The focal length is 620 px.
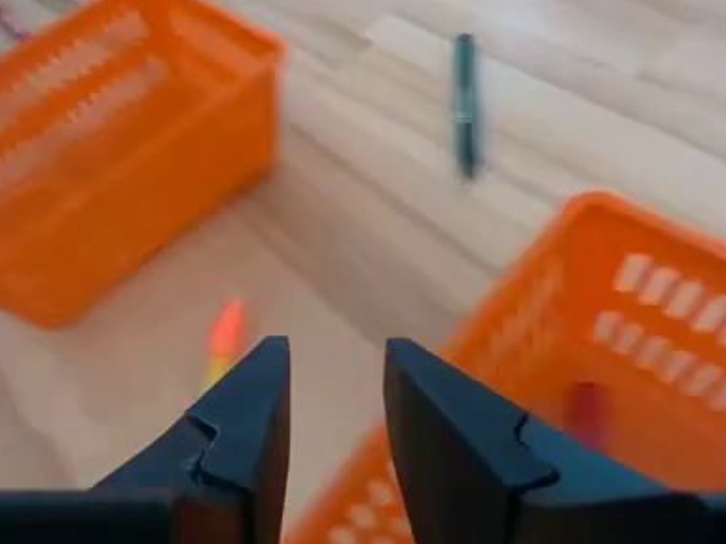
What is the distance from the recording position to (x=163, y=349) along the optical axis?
22.8 centimetres

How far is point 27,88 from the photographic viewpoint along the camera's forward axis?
0.27 meters

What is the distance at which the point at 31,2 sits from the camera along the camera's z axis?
40.1 cm

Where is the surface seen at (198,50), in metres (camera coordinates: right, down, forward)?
(-0.077, -0.103, 0.278)

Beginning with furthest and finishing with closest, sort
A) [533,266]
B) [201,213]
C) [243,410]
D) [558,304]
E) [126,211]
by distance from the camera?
[201,213], [126,211], [558,304], [533,266], [243,410]

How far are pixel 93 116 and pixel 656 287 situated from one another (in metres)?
0.26

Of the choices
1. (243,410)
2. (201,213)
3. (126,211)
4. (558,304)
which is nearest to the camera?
(243,410)

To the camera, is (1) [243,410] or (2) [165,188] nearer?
(1) [243,410]

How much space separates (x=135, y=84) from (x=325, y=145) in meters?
0.10

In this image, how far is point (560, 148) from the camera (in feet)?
0.86

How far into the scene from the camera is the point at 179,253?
254 mm

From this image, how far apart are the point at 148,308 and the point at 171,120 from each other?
0.11m

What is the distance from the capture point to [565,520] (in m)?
0.06

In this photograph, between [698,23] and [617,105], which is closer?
[617,105]

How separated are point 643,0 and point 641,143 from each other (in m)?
0.10

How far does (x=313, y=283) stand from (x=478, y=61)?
0.464ft

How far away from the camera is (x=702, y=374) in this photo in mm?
185

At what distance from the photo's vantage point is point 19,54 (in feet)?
0.84

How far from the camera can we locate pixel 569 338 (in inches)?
7.93

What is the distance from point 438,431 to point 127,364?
17.5 cm

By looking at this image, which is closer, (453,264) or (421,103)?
(453,264)

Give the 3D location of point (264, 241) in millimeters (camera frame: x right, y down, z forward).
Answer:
(-41, -12, 252)

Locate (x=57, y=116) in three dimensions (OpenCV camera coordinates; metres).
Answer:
(-0.147, -0.075, 0.279)
